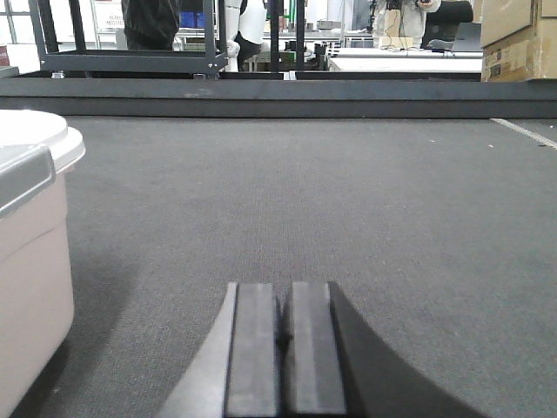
- What's the camera's distance to the point at x=555, y=83 in mm?
- Roughly 869 millimeters.
- Looking at this photo, would you say the low dark platform at pixel x=278, y=97 is nearer to the camera than the white bin at pixel x=30, y=262?
- Nope.
- Please determine how far apart the low dark platform at pixel x=278, y=97 and the white bin at pixel x=30, y=262 are. Answer in mm.
- Roughly 745 millimeters.
- Which sits closer to the camera, the point at x=441, y=248 or the point at x=123, y=393, in this frame?
- The point at x=123, y=393.
- At what distance from the camera does the point at x=346, y=175 appear in mm?
- Roughly 614 millimeters.
- distance camera the point at x=197, y=394
Answer in mm.
- Roughly 73 millimeters.
- Please report the distance between the lens and the point at x=521, y=401. Answer in mm.
- Roughly 262 millimeters.
- The point at x=253, y=118 is how far from the camera in mm?
- Roughly 966 millimeters.
